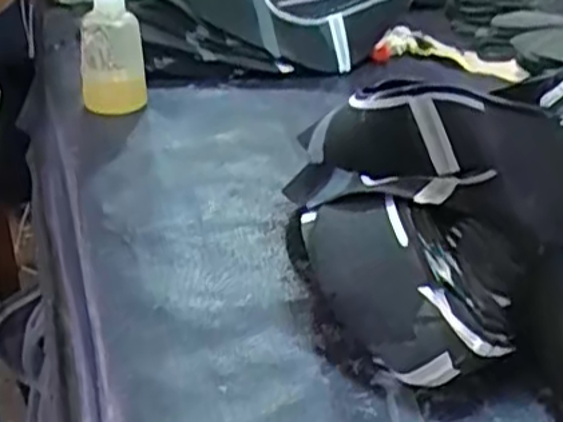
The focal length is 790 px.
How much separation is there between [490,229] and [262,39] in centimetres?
48.7

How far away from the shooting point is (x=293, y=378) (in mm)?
442

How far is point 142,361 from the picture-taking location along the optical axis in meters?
0.460

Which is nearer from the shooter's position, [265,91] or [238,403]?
[238,403]

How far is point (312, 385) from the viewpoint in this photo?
0.436 m

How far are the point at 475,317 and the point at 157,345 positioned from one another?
188 millimetres

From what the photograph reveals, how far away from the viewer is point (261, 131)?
74.8cm

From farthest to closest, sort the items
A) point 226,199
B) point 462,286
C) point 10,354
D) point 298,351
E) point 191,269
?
point 10,354, point 226,199, point 191,269, point 298,351, point 462,286

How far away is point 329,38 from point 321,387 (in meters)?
0.588

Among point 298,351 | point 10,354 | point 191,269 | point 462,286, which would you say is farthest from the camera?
point 10,354

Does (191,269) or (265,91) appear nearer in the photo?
(191,269)

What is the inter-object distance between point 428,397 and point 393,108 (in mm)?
187

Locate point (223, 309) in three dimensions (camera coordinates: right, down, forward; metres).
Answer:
(-0.037, 0.063, 0.502)

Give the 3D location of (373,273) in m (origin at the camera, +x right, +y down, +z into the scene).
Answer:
(0.050, 0.034, 0.429)

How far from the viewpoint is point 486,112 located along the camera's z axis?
444mm

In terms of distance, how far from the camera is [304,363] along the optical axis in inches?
17.92

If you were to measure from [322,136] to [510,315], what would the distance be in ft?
0.612

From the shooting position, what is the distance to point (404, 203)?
46.7cm

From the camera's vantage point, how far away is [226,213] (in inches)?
24.51

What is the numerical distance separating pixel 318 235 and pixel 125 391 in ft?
0.510

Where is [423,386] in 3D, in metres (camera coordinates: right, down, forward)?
(0.076, 0.095, 0.423)

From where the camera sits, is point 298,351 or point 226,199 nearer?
point 298,351

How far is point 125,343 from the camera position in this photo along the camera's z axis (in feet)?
1.580
